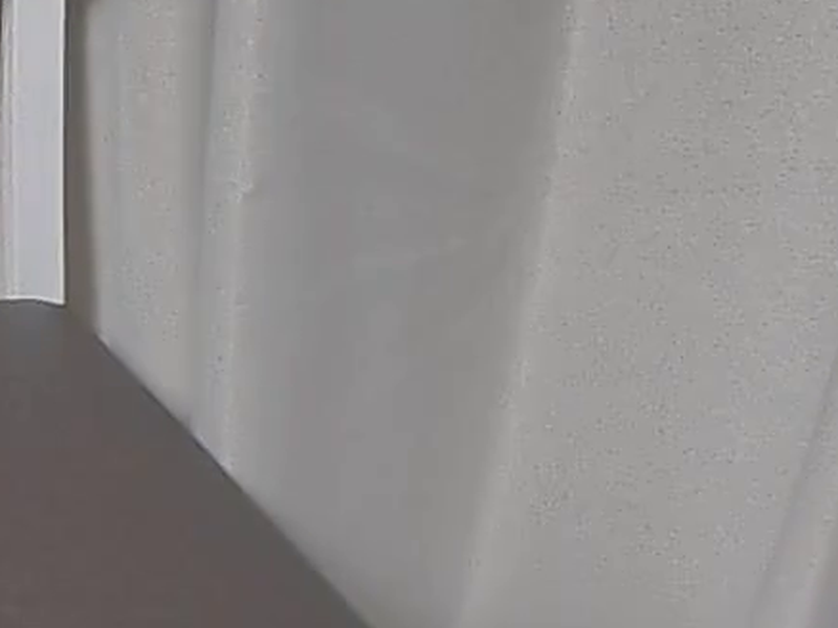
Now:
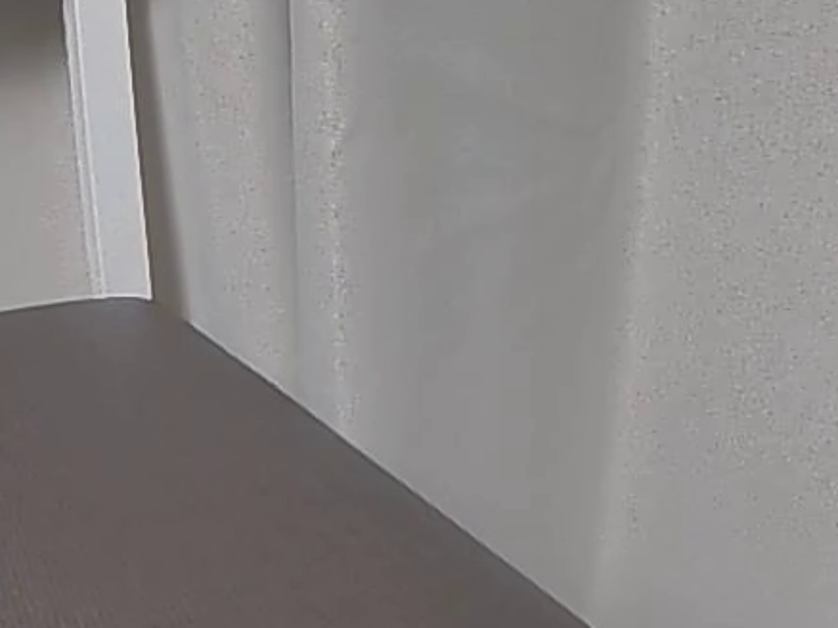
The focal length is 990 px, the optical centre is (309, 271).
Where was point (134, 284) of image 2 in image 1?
[48, 289]
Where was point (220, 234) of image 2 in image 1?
[132, 252]
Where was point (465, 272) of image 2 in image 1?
[364, 316]
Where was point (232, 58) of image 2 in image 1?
[162, 82]
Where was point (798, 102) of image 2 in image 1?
[701, 182]
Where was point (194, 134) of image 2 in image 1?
[119, 148]
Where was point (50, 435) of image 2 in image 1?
out of view
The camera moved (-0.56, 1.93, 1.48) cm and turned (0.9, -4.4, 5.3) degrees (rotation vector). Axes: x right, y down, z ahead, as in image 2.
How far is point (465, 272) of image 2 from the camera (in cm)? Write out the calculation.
Match in image 1: (364, 316)
Lens distortion: small
With the camera's turn undone = (364, 316) rotated by (-0.9, 4.4, -5.3) degrees = (445, 323)
Shift in y = 323 - 272 = 51 px
Pixels from centre = 323 - 271 = 52 px
Depth = (focal length × move down - pixels from centre × move ahead) / shift = (990 × 1.93 - 52 × 1.48) / 51 = (1910.7 - 76.96) / 51 = 1833.74 / 51 = 36.0 cm
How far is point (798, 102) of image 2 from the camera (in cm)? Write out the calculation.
Match in image 1: (701, 182)
Lens distortion: too large to triangulate
Estimated depth ≈ 35.0 cm
